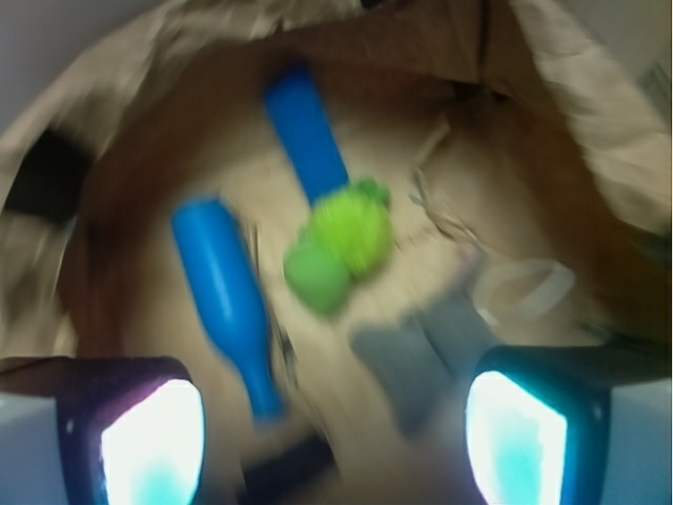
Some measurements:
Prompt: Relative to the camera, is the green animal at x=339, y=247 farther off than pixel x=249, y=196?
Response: Nope.

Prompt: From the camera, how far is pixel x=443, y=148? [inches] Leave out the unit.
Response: 7.7

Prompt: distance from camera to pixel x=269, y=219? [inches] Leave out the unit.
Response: 7.7

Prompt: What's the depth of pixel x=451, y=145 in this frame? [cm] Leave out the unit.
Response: 19.5

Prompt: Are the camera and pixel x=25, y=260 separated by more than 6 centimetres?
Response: Yep.

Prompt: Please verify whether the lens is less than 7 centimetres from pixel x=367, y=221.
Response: Nope.

